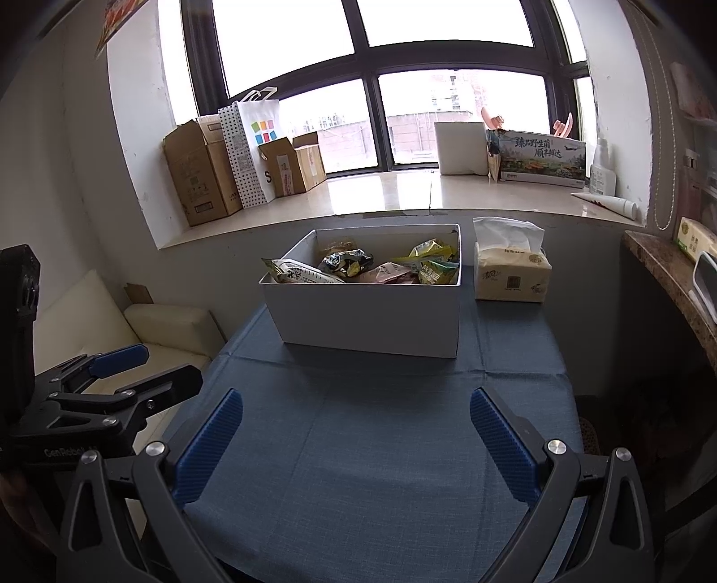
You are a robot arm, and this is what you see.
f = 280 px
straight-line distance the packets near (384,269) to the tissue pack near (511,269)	0.214 meters
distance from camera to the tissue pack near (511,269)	0.400 meters
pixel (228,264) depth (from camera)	0.748 meters
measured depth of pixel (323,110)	0.907 meters
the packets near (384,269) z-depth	0.429 meters
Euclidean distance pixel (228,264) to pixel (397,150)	0.764 meters
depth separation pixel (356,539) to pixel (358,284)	0.140 meters
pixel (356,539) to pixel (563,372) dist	0.335 meters
